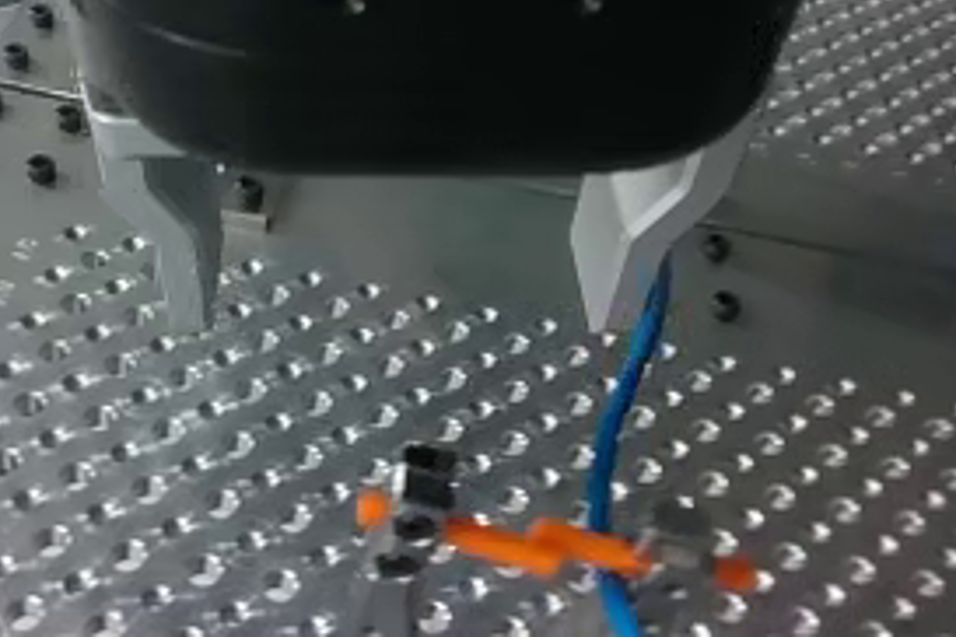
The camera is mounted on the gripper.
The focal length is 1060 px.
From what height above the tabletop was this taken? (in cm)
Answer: 25.5
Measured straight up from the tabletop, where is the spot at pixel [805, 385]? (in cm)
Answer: 0.0
